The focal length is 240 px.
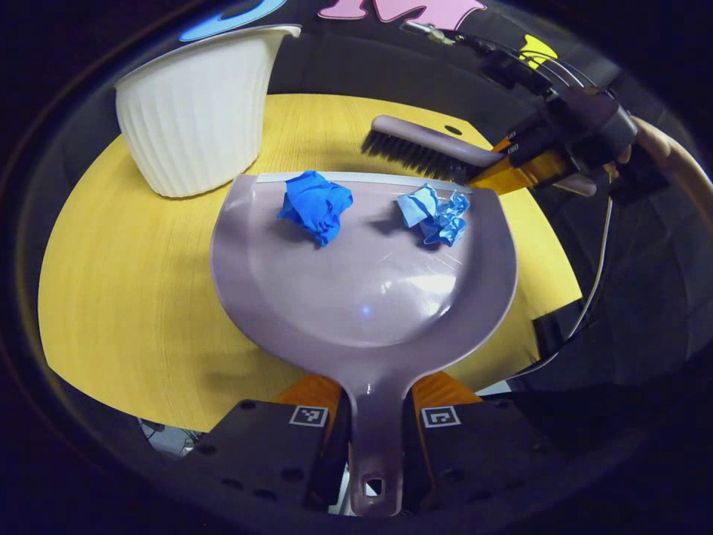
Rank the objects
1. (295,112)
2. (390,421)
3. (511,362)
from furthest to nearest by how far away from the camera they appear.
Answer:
(295,112) > (511,362) > (390,421)

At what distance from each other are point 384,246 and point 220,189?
0.600 ft

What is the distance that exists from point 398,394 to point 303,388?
0.045 metres

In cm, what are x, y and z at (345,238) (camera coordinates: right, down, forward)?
(-0.7, -2.2, 15.7)

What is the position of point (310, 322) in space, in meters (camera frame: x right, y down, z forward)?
(-0.028, 0.037, 0.138)

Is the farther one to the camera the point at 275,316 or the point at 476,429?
the point at 275,316

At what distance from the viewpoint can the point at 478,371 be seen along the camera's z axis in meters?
0.172

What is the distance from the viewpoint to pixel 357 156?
0.266 meters

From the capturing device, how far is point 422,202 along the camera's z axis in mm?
151

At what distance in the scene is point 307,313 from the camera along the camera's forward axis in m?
0.139

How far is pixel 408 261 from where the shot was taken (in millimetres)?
155

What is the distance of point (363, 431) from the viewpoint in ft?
0.275

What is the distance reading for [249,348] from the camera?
5.64 inches

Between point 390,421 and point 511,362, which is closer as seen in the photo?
point 390,421

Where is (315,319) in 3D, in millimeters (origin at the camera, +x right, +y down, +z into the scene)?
(-25, 36, 138)

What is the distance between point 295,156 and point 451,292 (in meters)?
0.235

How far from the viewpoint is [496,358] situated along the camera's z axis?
0.181m

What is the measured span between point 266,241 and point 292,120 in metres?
0.289

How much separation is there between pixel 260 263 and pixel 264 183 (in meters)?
0.069

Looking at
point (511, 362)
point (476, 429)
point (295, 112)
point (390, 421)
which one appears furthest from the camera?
point (295, 112)

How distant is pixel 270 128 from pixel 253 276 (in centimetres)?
27.6

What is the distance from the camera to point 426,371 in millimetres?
103

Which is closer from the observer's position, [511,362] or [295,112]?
[511,362]
